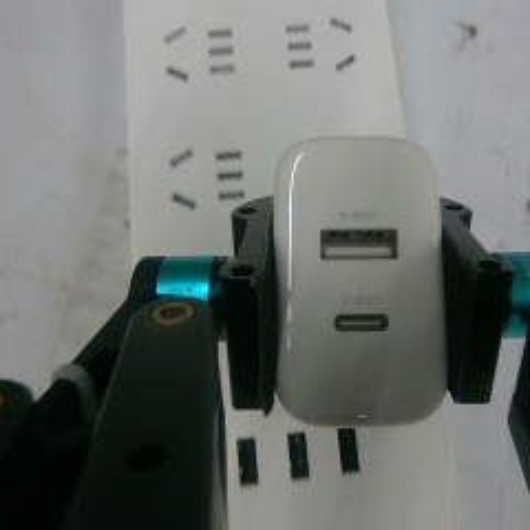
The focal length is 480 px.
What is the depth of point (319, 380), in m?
0.095
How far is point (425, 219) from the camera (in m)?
0.098
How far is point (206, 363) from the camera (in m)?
0.066
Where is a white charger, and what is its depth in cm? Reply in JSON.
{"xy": [361, 283], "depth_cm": 9.6}
